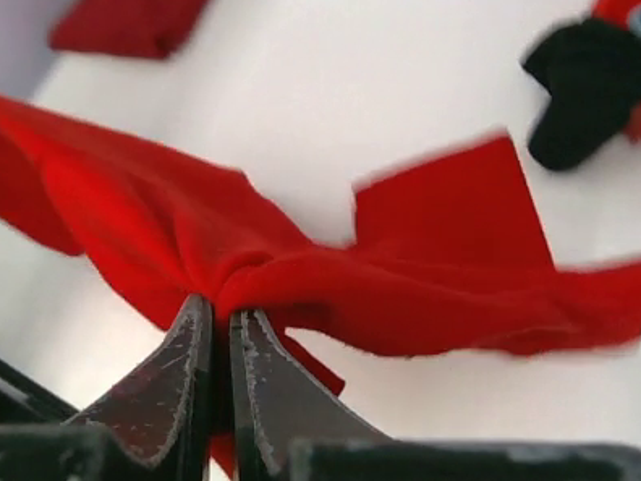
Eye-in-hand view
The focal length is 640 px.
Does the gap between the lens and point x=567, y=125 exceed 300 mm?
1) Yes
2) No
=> 1
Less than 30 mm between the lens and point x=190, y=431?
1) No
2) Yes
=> 1
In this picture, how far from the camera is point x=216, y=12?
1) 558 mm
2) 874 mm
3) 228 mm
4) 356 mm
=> 2
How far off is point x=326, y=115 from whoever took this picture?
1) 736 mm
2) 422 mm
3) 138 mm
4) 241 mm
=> 1
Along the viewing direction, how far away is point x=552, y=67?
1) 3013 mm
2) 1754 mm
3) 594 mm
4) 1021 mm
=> 3
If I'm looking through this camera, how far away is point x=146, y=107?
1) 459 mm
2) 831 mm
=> 2
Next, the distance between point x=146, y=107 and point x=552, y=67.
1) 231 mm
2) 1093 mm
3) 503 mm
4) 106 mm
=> 3
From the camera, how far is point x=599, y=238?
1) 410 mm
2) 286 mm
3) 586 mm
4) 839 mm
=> 3
